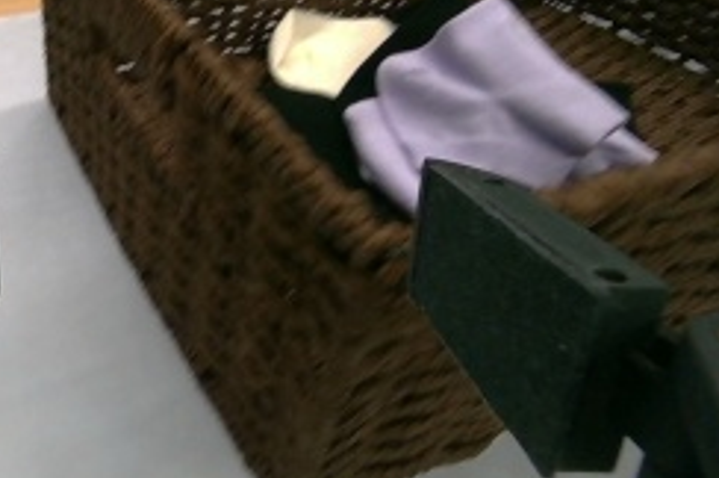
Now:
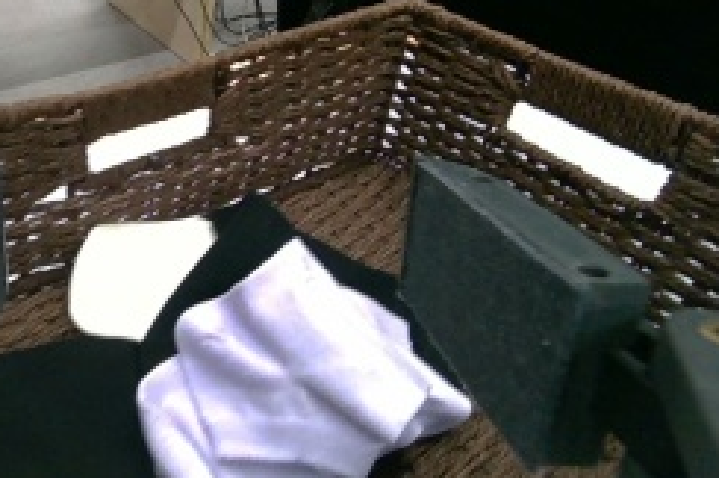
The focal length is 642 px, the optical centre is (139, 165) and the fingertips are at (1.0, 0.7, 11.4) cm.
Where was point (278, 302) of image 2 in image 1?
[486, 36]
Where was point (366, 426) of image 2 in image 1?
[563, 140]
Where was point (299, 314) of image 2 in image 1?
[507, 45]
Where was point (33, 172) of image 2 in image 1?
out of view
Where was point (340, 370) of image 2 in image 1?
[544, 89]
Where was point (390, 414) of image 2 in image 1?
[589, 127]
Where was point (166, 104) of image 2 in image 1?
out of view
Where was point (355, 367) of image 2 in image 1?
[560, 87]
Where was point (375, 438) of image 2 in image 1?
[569, 152]
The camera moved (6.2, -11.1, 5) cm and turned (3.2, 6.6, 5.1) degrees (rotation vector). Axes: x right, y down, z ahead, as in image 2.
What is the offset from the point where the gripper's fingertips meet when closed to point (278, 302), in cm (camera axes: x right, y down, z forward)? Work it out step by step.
Match in image 1: (486, 36)
Lens distortion: small
With the camera's turn undone = (486, 36) rotated by (-3.2, -6.6, -5.1) degrees = (383, 53)
Disparity in y = 53 − 302 = -249 px
Pixels from centre = 53 − 165 = -112 px
Depth = (focal length × move down − pixels from centre × move ahead) / disparity = (642 × (-11.1) − (-112) × 5) / (-249) = (-7126.2 − (-560)) / (-249) = -6566.2 / (-249) = 26.4 cm
Right of the camera = (x − centre x) × depth / focal length = (278 − 139) × 26.4 / 642 = 5.7 cm
Down from the camera = (y − centre y) × depth / focal length = (302 − 165) × 26.4 / 642 = 5.6 cm
Offset = (right, down, depth) − fingertips = (5.7, 5.6, 26.4) − (1.0, 0.7, 11.4) = (4.7, 4.9, 15.0) cm
Between the fingers? no
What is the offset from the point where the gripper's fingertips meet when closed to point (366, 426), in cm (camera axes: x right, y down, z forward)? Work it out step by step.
Match in image 1: (563, 140)
Lens distortion: small
With the camera's turn undone = (563, 140) rotated by (-3.2, -6.6, -5.1) degrees = (461, 144)
Disparity in y = 144 − 426 = -282 px
Pixels from centre = 144 − 165 = -21 px
Depth = (focal length × move down − pixels from centre × move ahead) / disparity = (642 × (-11.1) − (-21) × 5) / (-282) = (-7126.2 − (-105)) / (-282) = -7021.2 / (-282) = 24.9 cm
Right of the camera = (x − centre x) × depth / focal length = (366 − 139) × 24.9 / 642 = 8.8 cm
Down from the camera = (y − centre y) × depth / focal length = (426 − 165) × 24.9 / 642 = 10.1 cm
Offset = (right, down, depth) − fingertips = (8.8, 10.1, 24.9) − (1.0, 0.7, 11.4) = (7.8, 9.4, 13.5) cm
Between the fingers? no
